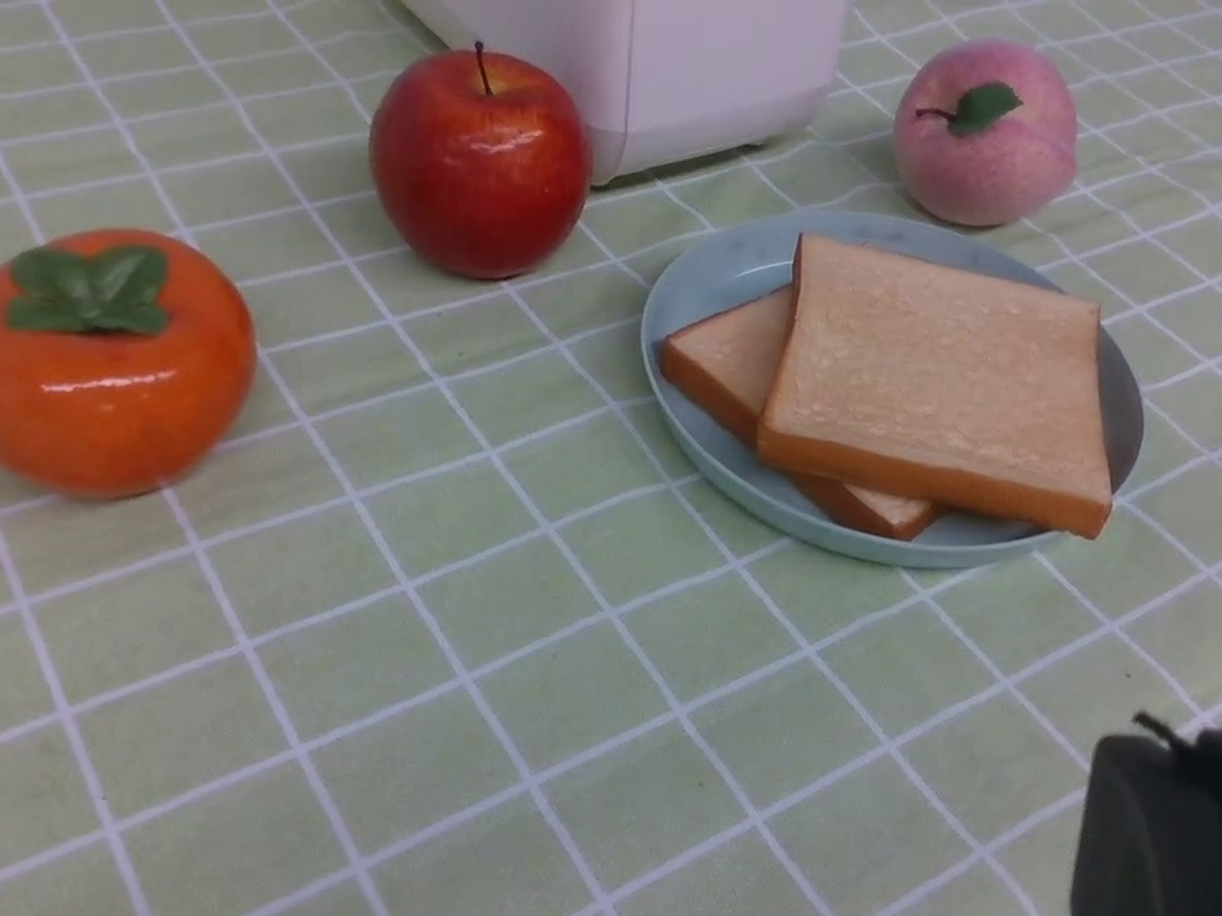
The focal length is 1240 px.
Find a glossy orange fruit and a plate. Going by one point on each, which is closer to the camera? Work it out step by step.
Glossy orange fruit: at (100, 334), depth ≈ 34.3 cm
Plate: at (735, 265), depth ≈ 49.3 cm
Comparison: 34.3 < 49.3
Closer to the camera: glossy orange fruit
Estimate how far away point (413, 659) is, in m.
0.35
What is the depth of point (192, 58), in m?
0.56
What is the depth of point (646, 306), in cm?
47.8
